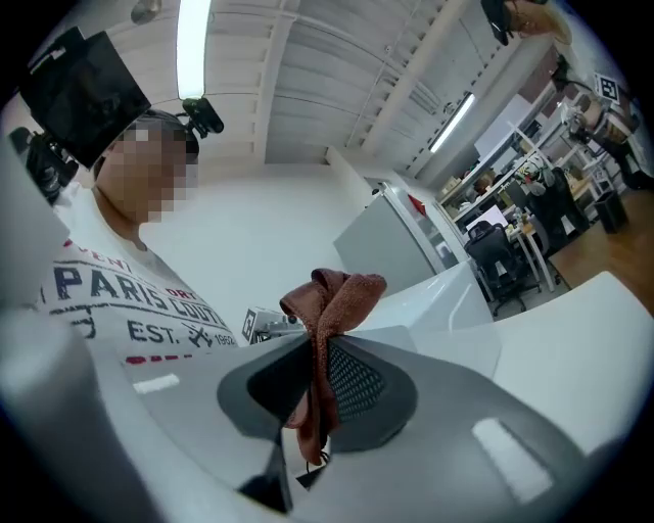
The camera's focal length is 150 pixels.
Q: quick check: the surface at <467, 224> or the surface at <292, 200> closer to cam?
A: surface at <292, 200>
Q: I need the depth offset of the surface at <367, 152> relative to the surface at <249, 334>, please. [meters] Number only.
A: 1.8
Q: what depth is the surface at <283, 208> at
[meters] Number only.
A: 1.3
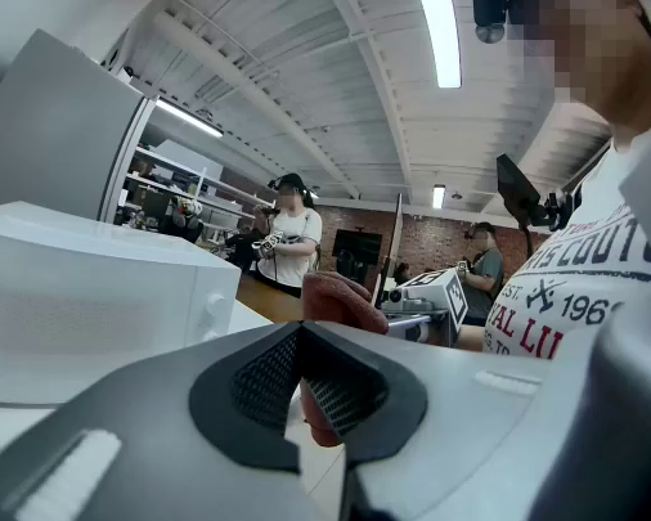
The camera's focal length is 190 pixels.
Q: quick check: the surface at <286, 102> or the surface at <430, 178> closer to cam?
A: surface at <286, 102>
Q: I need the depth offset of the surface at <275, 90> relative to the surface at <390, 61>, please. [meters] Number only.
A: 0.6
Q: what depth is the surface at <189, 317> at
[meters] Number only.
A: 0.3
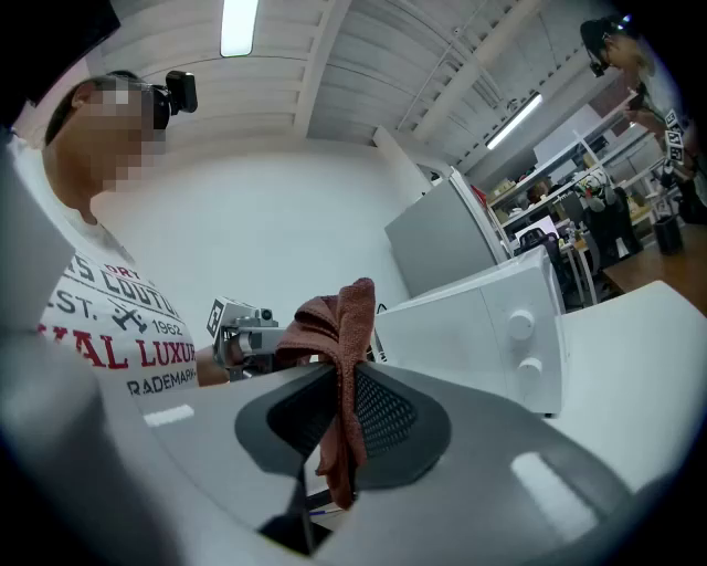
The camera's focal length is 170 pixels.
Q: quick check: the surface at <222, 269> or the surface at <235, 312> closer to cam?
A: surface at <235, 312>
Q: I need the depth offset of the surface at <331, 231> relative to the surface at <297, 281>, please. [meters] Number only.
A: 0.2
Q: what depth is the surface at <236, 369> at
[meters] Number only.
A: 0.2
